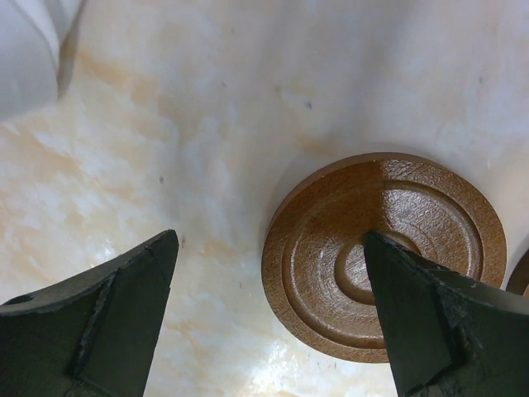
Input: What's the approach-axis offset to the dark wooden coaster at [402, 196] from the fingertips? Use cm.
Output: 0.7 cm
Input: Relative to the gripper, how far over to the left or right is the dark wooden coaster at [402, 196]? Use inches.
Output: Right by 2.2 in
